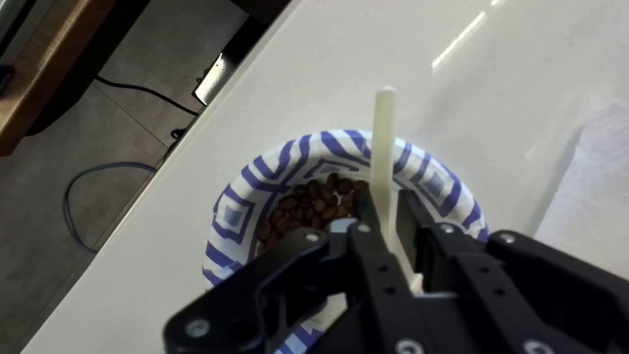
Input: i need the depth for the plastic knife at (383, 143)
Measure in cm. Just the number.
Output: 16
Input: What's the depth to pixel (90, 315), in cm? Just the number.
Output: 25
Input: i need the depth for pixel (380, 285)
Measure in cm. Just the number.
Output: 9
